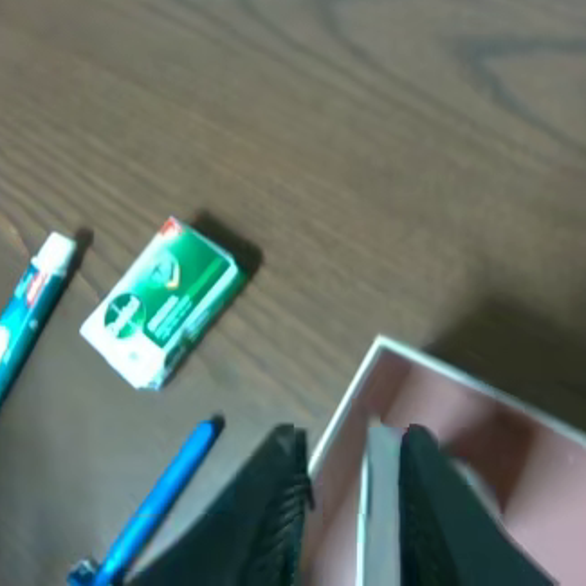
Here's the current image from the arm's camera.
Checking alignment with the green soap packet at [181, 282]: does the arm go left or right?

left

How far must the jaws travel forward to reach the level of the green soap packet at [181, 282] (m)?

0.224 m

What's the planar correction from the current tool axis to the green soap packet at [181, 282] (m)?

left 0.095 m, down 0.079 m

